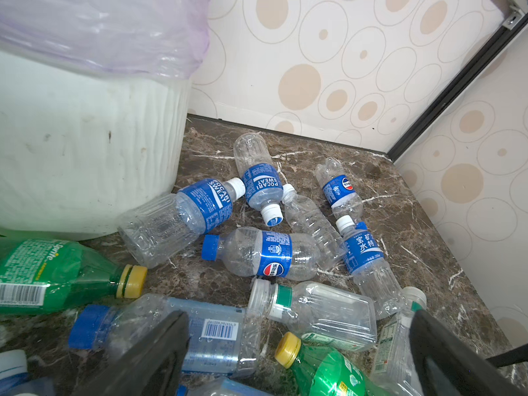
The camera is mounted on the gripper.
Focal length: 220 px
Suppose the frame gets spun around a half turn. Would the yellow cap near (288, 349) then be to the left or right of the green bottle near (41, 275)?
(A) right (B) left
B
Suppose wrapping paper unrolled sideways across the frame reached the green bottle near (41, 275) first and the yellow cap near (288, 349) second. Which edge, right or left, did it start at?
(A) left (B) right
A
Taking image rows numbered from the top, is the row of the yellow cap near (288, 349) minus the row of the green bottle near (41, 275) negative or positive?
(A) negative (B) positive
B
